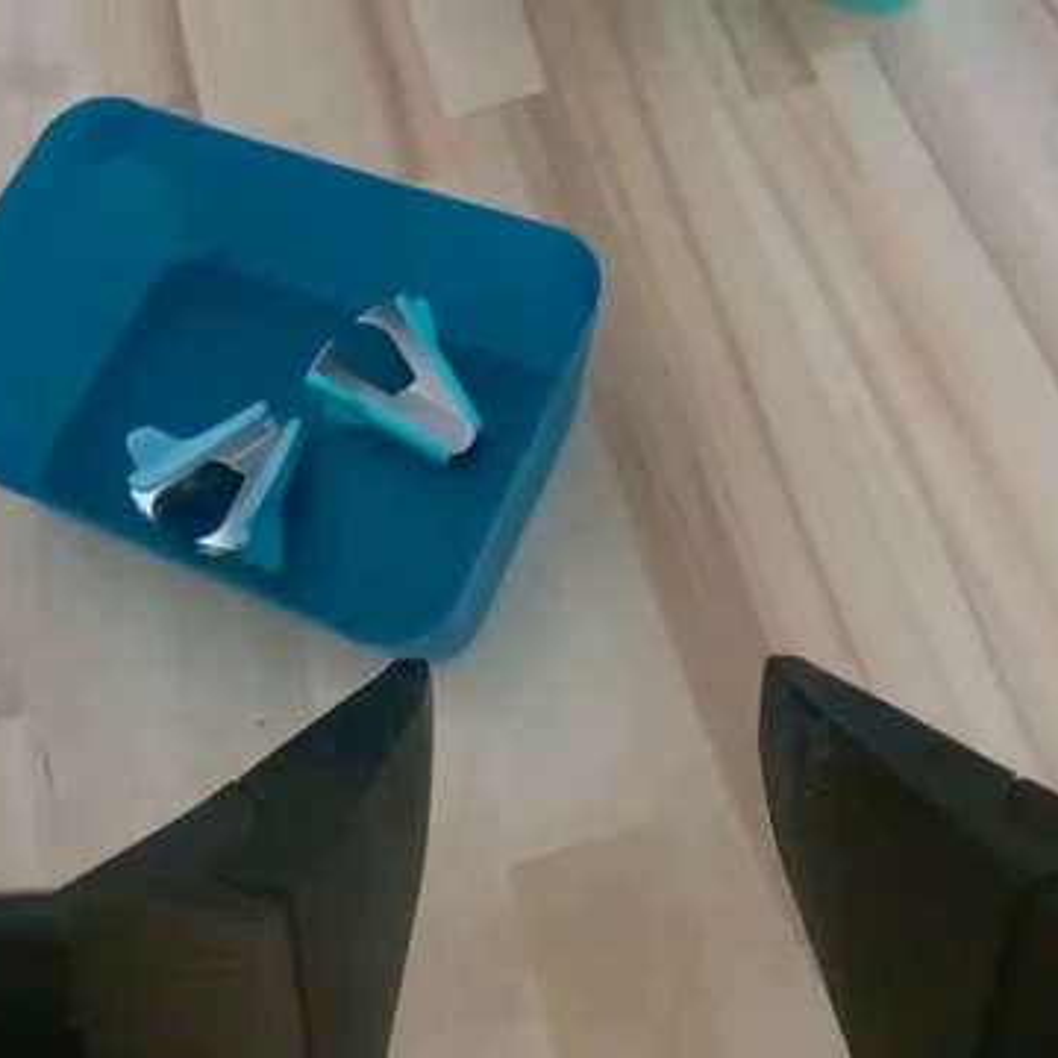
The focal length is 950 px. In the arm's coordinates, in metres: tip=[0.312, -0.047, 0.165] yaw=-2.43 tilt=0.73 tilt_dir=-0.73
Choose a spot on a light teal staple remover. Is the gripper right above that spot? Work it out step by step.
Light teal staple remover: at (427, 415)
Where the gripper would land: (622, 817)
Offset right in the image ≈ -0.057 m
Offset up in the image ≈ 0.122 m
Image right, in the arm's axes = (cos(yaw), sin(yaw)) = (cos(-2.43), sin(-2.43)) = (-0.757, -0.653)
Image up, in the arm's axes = (-sin(yaw), cos(yaw)) = (0.653, -0.757)
Move = offset right × image right + offset up × image up = -0.057 × (-0.757, -0.653) + 0.122 × (0.653, -0.757) = (0.123, -0.055) m
Goal = tip + move = (0.312, -0.047) + (0.123, -0.055) = (0.435, -0.102) m
Length of the move = √(0.123² + (-0.055)²) = 0.135 m
Lined up (within 0.02 m)? 0.135 ≥ 0.02, so no
